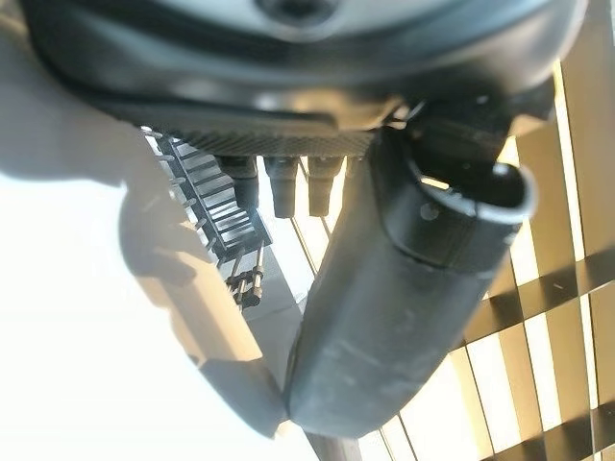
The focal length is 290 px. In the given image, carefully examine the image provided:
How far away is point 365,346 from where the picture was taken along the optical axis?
66mm

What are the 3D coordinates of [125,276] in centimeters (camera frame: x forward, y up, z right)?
(6.7, -0.8, -4.5)

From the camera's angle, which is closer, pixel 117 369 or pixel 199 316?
pixel 117 369

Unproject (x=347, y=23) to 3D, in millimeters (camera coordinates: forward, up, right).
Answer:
(46, 34, 4)

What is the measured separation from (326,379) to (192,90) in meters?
0.070

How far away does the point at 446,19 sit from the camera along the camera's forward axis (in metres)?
0.044

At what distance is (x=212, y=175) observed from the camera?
445 millimetres

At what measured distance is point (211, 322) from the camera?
0.093 m

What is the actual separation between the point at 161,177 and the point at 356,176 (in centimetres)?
6.3

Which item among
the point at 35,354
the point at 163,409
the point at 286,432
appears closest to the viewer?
the point at 35,354

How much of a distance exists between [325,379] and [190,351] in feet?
0.123

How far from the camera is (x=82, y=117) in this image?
6.6 cm

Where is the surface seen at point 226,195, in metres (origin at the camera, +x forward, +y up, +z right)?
(0.455, 0.073, -0.146)

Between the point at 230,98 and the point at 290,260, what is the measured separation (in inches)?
18.90

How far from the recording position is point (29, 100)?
0.180ft

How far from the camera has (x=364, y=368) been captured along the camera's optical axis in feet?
0.227

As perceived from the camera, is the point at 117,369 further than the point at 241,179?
No

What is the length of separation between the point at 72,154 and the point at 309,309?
0.063 metres

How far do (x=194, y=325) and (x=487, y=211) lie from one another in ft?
0.258

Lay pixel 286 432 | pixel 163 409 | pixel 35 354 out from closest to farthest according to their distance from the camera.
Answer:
1. pixel 35 354
2. pixel 163 409
3. pixel 286 432

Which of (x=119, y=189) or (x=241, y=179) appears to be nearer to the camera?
(x=119, y=189)

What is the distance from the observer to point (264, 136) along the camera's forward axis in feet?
0.221

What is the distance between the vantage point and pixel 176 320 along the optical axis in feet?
0.258
